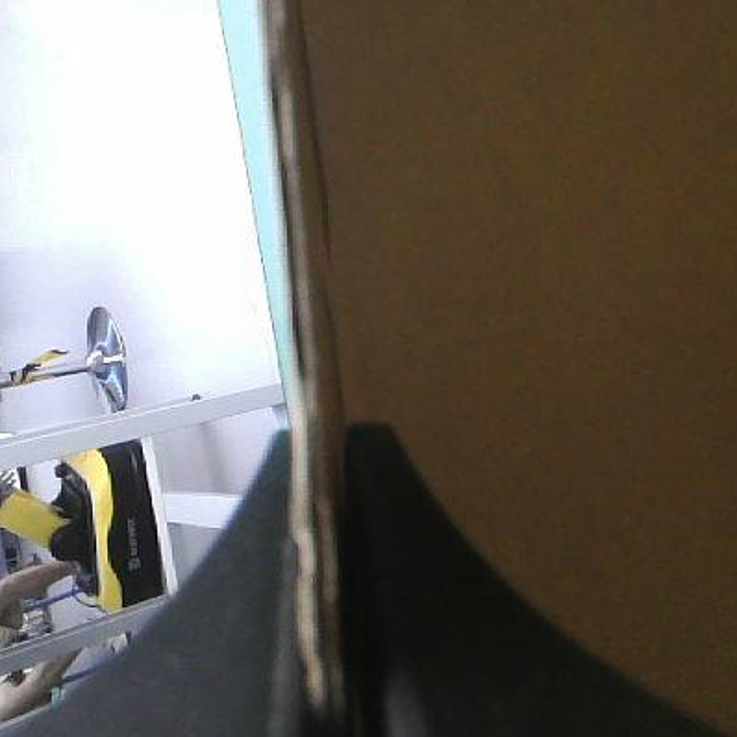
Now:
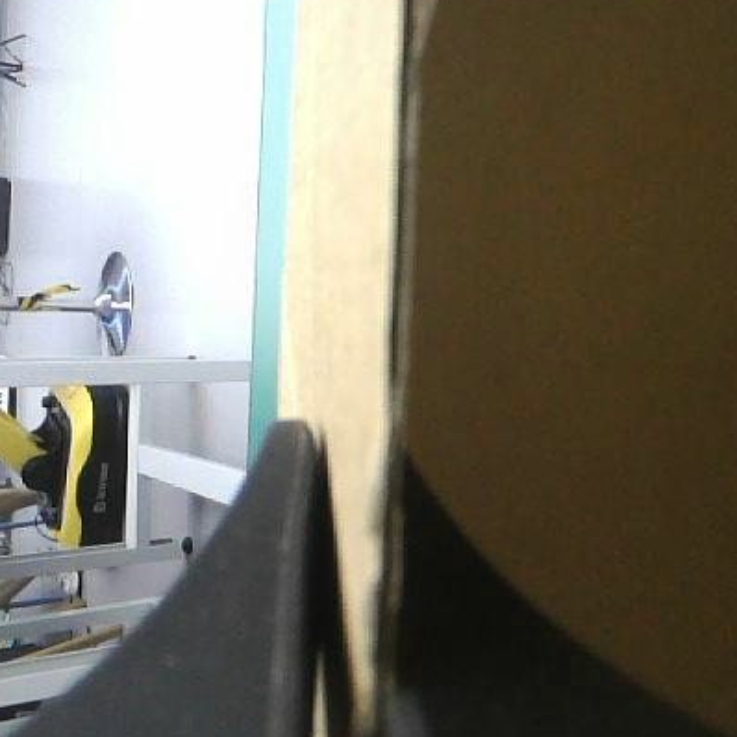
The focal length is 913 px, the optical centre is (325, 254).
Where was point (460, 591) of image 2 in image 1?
on the gripper
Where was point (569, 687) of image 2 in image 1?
on the gripper
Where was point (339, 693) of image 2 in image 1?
on the gripper
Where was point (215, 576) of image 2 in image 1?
on the gripper
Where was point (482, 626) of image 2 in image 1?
on the gripper
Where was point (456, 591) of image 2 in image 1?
on the gripper
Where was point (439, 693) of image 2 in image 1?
on the gripper
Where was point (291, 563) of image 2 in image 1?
on the gripper
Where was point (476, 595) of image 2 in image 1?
on the gripper
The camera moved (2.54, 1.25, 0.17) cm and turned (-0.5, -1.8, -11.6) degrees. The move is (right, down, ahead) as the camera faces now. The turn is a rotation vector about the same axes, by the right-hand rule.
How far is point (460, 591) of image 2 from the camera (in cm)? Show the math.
In image 1: it moves with the camera, so can't triangulate
Estimated depth: about 7.8 cm
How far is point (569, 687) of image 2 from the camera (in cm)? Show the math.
In image 1: it moves with the camera, so can't triangulate
Estimated depth: about 6.3 cm
